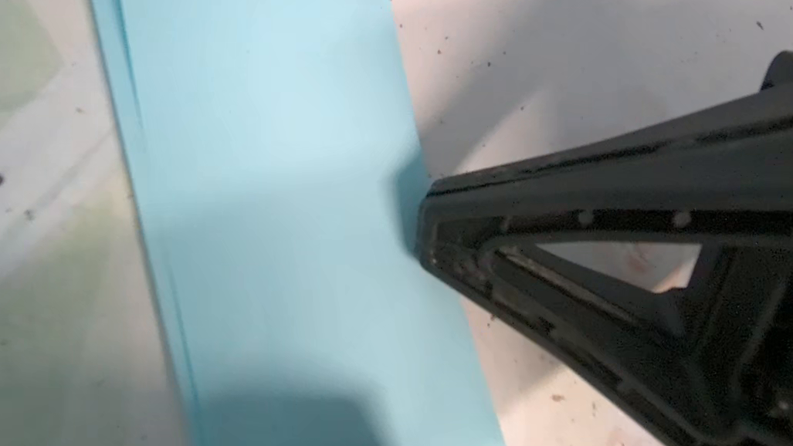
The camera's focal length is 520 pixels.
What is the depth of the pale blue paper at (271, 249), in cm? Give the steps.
Real size ≈ 5.0 cm
Endpoints: (153, 276), (405, 220)
Size in the image = √((405 − 153)² + (276 − 220)²) = 258 px
Depth = focal length × real size / size in the image = 520 × 5.0 / 258 = 10.1 cm
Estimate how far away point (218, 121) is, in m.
0.100
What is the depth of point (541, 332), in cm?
10.5
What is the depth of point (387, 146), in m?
0.117
